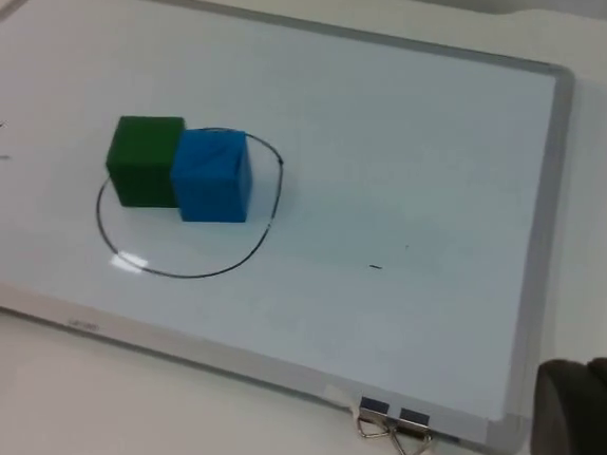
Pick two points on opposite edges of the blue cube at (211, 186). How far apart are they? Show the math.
Physical size ≈ 6.7 cm
Edge pixels: (211, 129), (211, 221)
Size in the image = 221 − 129 = 92 px
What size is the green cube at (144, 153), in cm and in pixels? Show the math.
Physical size ≈ 6.7 cm
Edge pixels: (143, 206), (145, 117)
Size in the image = √((145 − 143)² + (206 − 117)²) = 89 px
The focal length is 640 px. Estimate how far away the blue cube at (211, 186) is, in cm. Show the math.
Depth = focal length × physical size / size in the image = 640 × 6.7 / 92 = 46.6 cm
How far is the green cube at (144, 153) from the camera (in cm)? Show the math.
Depth = focal length × physical size / size in the image = 640 × 6.7 / 89 = 48.2 cm
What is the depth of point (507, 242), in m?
0.474
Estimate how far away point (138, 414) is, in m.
0.393
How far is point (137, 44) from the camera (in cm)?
63.8
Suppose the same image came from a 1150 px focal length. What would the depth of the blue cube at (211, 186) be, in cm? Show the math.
Depth = focal length × physical size / size in the image = 1150 × 6.7 / 92 = 83.8 cm
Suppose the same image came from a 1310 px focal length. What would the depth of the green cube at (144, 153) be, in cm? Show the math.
Depth = focal length × physical size / size in the image = 1310 × 6.7 / 89 = 98.6 cm
